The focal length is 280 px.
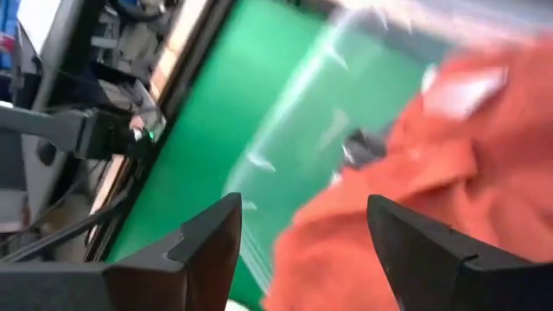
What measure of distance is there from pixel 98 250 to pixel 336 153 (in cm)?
64.9

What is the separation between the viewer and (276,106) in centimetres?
39.2

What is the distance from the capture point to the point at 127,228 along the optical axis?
61.2 centimetres

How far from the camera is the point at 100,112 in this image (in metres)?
0.486

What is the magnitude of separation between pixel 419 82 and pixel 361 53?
0.078m

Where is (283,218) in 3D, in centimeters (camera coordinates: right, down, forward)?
(0.8, 7.9, 35.7)

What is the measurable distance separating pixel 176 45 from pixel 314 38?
33.9 centimetres

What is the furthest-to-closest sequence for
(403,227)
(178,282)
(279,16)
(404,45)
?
1. (279,16)
2. (404,45)
3. (403,227)
4. (178,282)

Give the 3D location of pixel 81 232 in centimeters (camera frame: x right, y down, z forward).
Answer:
(-40.1, 15.5, 56.7)

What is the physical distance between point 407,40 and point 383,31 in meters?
0.031

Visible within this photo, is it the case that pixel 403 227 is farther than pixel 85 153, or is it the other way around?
pixel 85 153

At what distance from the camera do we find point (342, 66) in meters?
0.338

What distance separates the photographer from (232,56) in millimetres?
478

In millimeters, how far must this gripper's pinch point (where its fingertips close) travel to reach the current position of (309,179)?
237

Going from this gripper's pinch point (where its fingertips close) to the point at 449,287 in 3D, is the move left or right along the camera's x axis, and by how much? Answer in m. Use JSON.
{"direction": "right", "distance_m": 0.029}

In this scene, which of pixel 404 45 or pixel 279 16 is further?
pixel 279 16

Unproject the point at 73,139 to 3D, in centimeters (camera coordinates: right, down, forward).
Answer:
(-34.7, -2.9, 47.2)

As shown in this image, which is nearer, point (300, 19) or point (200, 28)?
point (300, 19)

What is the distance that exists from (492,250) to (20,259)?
719 mm

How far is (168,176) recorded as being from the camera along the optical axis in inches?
21.28

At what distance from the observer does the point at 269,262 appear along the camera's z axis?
1.179 ft

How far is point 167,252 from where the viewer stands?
62mm

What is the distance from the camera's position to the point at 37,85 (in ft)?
2.351

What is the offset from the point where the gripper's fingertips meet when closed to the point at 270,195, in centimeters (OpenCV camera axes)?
(-2.1, 3.4, 26.9)

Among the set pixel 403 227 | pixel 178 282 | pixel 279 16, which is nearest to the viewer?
pixel 178 282

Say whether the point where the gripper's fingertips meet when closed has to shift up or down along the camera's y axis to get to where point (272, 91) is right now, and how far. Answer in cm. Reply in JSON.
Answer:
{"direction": "up", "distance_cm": 11.3}

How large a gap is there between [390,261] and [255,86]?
0.372 metres
